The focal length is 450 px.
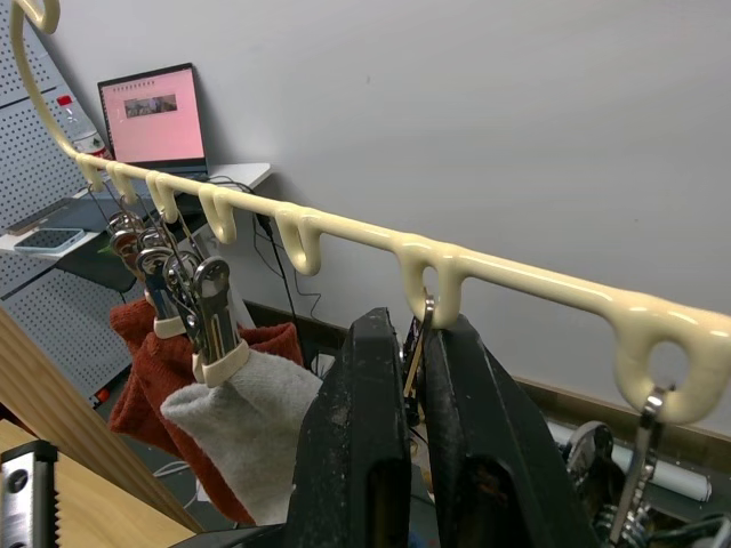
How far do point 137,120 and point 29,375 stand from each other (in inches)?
37.32

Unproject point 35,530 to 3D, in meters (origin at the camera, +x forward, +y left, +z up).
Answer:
(0.121, 0.090, -0.071)

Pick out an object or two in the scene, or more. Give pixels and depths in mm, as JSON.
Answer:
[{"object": "clip", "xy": [419, 341], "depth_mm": 89}]

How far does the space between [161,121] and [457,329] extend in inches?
48.76

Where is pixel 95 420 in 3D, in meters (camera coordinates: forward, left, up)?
(0.466, 0.283, -0.158)

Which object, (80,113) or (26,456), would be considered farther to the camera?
(80,113)

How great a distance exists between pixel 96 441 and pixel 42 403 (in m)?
0.072

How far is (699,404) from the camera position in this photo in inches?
2.78

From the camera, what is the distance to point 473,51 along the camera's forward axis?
743 mm

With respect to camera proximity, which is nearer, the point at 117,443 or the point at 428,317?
the point at 428,317

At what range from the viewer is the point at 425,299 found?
9.0 centimetres

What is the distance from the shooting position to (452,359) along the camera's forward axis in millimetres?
76

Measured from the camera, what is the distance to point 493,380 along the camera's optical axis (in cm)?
7.2

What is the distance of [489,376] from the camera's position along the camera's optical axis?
73mm

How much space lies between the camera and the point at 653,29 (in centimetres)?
60.6

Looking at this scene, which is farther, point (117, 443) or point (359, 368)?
point (117, 443)

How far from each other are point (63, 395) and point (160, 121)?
889 millimetres

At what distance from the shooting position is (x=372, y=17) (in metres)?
0.788
